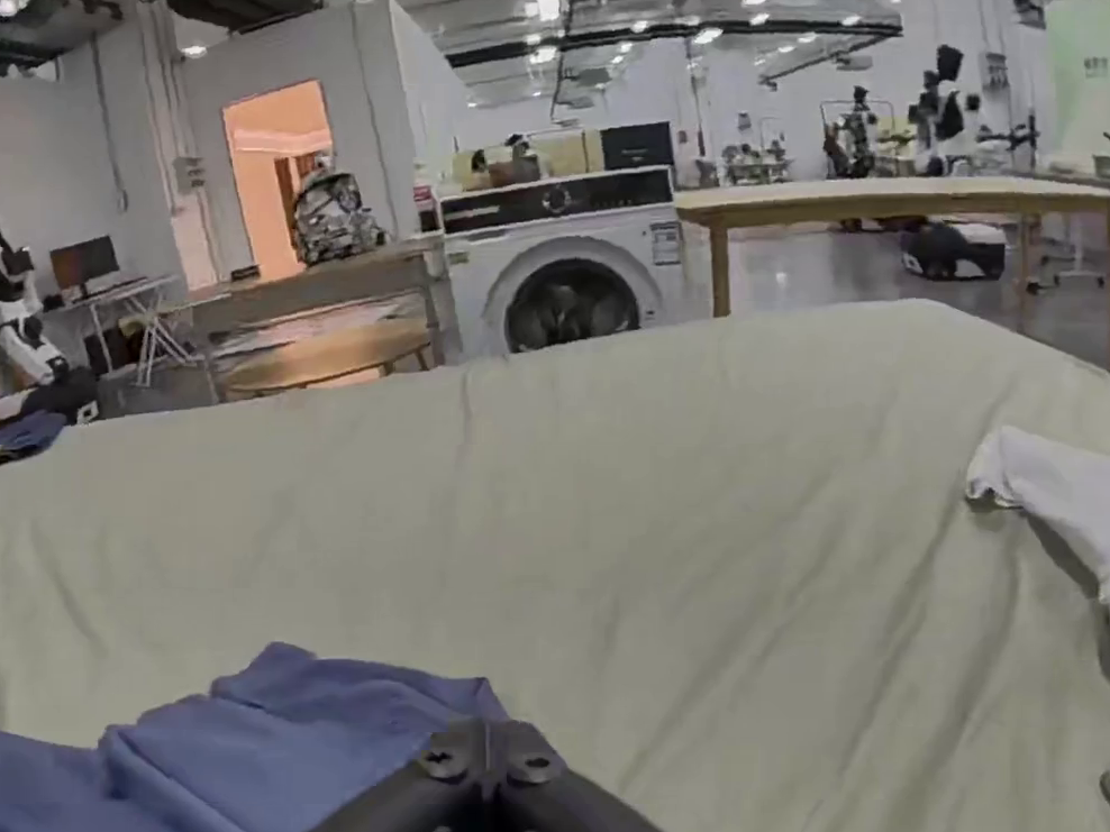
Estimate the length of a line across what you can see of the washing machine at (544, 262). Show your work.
Physical span ≈ 59.4 cm
Opposite edges: (448, 279), (682, 240)
Span in pixels = sqrt((682 - 448)^2 + (279 - 240)^2) = 237 px
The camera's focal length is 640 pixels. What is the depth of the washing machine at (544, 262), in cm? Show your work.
Depth = focal length * physical span / span in pixels = 640 * 59.4 / 237 = 160.4 cm
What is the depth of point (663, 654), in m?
0.373
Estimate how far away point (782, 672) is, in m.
0.333
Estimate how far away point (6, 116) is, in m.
4.193
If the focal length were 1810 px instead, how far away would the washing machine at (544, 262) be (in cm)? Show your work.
Depth = focal length * physical span / span in pixels = 1810 * 59.4 / 237 = 453.6 cm
